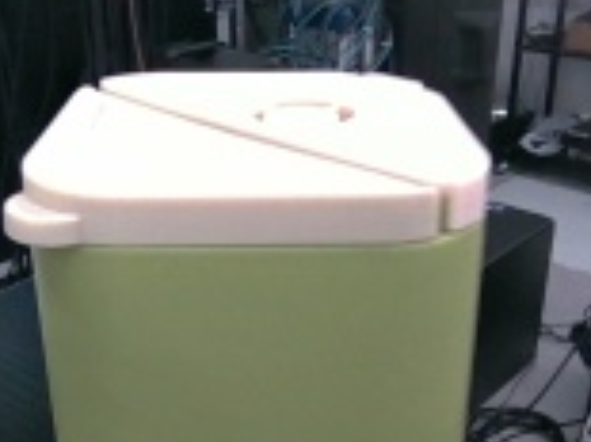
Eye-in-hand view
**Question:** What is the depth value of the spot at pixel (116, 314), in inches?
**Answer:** 4.0 in

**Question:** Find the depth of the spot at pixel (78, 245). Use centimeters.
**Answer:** 9.8 cm

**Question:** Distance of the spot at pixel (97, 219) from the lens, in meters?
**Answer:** 0.097 m

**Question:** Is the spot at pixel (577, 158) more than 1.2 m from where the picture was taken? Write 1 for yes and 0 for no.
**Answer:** 1

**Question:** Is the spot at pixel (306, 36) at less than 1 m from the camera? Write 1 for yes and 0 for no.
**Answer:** 0

